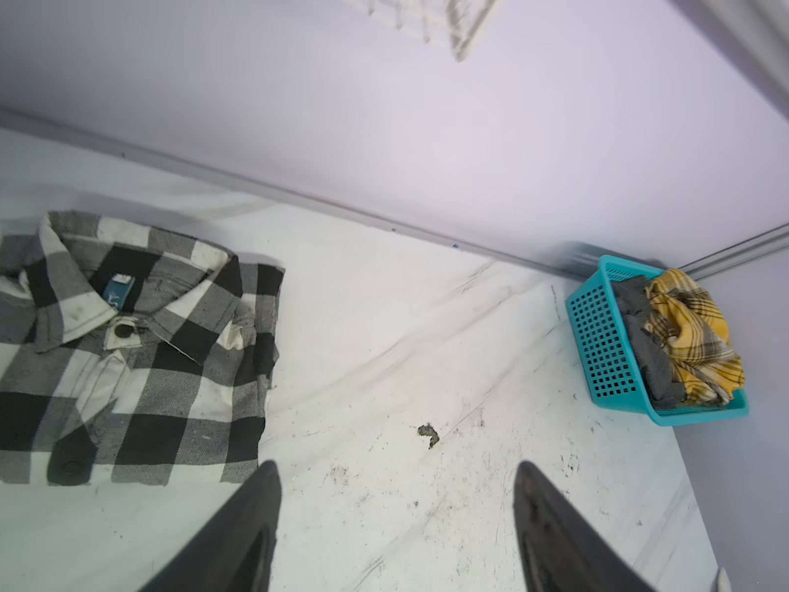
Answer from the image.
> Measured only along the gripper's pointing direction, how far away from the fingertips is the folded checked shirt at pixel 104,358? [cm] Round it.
16 centimeters
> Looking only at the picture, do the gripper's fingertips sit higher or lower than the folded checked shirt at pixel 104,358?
lower
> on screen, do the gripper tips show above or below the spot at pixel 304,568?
above
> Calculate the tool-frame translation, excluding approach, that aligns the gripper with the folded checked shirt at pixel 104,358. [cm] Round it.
24 centimeters left / 8 centimeters down
